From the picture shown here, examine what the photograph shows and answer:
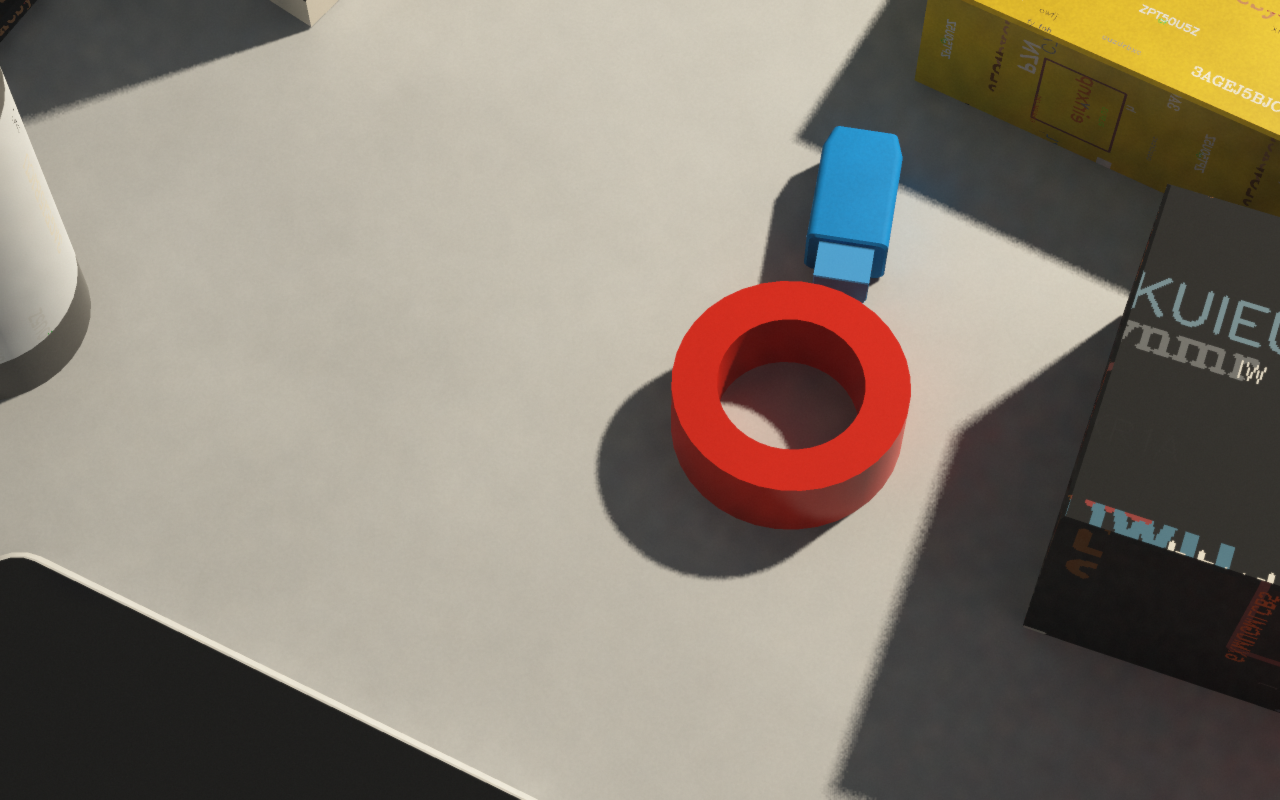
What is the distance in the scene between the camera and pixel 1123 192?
0.559 m

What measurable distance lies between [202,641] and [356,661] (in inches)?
1.27

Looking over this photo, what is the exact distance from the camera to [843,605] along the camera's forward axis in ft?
1.671

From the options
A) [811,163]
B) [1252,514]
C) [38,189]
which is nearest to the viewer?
[1252,514]

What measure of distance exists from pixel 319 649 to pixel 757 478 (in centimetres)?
9.9

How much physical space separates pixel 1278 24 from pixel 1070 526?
145 millimetres

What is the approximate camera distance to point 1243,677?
19.23 inches

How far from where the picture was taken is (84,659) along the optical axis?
495 mm

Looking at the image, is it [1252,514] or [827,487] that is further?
[827,487]

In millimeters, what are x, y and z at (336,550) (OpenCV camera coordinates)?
(-66, 33, 516)

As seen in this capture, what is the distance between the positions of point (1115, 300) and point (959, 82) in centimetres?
6.5

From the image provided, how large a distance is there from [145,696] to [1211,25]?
275 millimetres

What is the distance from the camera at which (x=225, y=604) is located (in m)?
0.510

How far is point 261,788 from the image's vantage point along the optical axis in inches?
18.96

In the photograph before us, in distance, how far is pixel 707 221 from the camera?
0.556m

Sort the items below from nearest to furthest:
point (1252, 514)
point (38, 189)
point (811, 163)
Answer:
point (1252, 514), point (38, 189), point (811, 163)

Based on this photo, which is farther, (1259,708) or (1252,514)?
(1259,708)

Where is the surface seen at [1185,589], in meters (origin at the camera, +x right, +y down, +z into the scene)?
(0.106, 0.037, 0.465)

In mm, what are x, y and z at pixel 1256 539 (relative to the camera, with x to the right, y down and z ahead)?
(118, 27, 457)

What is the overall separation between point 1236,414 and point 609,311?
147 mm

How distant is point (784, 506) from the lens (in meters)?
0.508

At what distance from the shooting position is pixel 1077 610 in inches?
19.28
